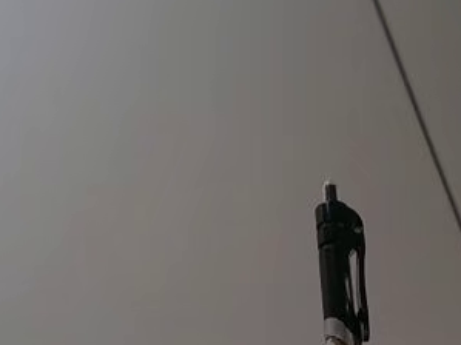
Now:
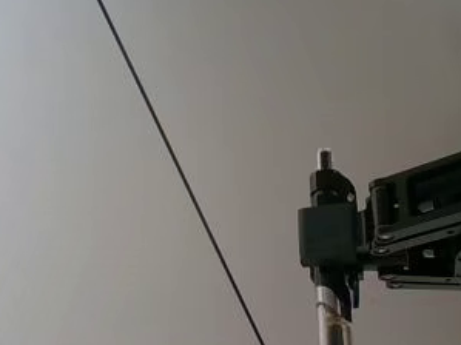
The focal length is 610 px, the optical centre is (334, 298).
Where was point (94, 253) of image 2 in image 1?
[252, 6]
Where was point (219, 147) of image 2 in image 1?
out of view
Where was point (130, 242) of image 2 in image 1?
out of view
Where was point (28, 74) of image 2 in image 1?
out of view
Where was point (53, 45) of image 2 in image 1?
out of view
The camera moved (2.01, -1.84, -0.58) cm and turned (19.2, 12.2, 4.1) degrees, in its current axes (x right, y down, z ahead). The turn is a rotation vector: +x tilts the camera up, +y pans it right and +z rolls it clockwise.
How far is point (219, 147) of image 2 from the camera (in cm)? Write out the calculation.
In image 1: out of view, so can't triangulate
Depth by eye ≈ 61.1 cm
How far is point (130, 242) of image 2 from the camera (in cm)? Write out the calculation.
In image 1: out of view, so can't triangulate
Depth by eye ≈ 54.0 cm
